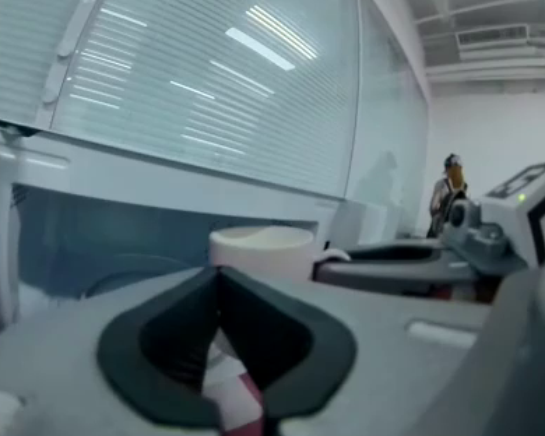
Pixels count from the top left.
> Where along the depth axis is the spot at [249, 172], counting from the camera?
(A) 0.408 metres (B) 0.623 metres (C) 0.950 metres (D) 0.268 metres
B
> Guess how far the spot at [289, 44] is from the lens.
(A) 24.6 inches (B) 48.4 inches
A
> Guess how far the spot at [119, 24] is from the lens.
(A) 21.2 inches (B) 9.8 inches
B
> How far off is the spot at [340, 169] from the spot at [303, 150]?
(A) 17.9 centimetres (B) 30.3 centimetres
B
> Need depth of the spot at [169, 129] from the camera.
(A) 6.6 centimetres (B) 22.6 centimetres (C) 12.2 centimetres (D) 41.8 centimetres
D
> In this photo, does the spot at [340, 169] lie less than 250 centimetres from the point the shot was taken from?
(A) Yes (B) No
A
